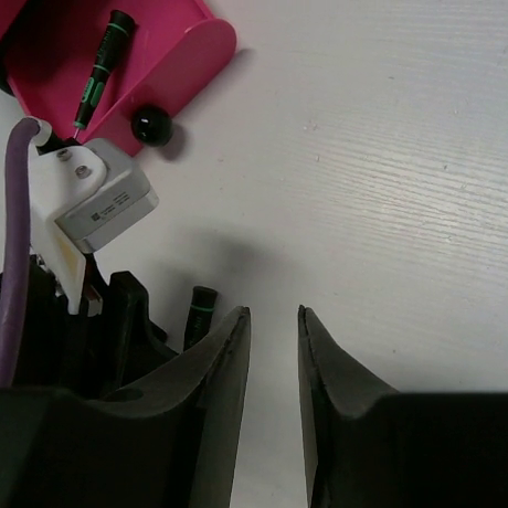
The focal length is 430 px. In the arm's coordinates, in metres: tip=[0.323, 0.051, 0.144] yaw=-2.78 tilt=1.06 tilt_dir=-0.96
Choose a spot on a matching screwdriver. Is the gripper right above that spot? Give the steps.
Matching screwdriver: pixel (101, 65)
Where the gripper would land: (366, 319)
Error right in the image ≈ -0.200 m
Error up in the image ≈ 0.195 m
Image right, in the arm's axes = (cos(yaw), sin(yaw)) = (cos(-2.78), sin(-2.78)) = (-0.935, -0.354)
Image up, in the arm's axes = (-sin(yaw), cos(yaw)) = (0.354, -0.935)
Move = error right × image right + error up × image up = -0.200 × (-0.935, -0.354) + 0.195 × (0.354, -0.935) = (0.256, -0.112) m
Target = tip + move = (0.323, 0.051) + (0.256, -0.112) = (0.579, -0.061) m
Distance to move = √(0.256² + (-0.112)²) = 0.279 m
Lined up (within 0.02 m)? 0.279 ≥ 0.02, so no
